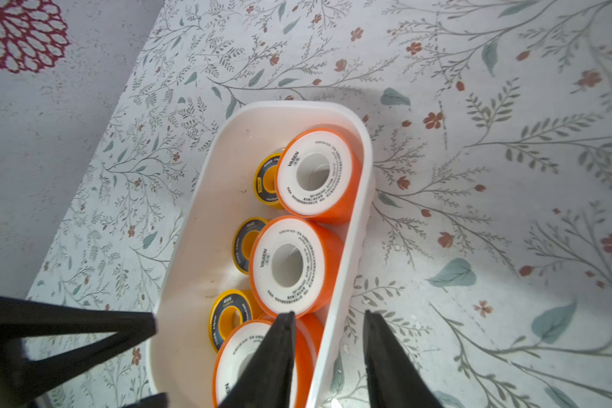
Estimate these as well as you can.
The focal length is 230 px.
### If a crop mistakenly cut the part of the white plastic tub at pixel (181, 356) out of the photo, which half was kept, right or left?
right

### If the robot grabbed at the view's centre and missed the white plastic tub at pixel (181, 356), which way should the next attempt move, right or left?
left

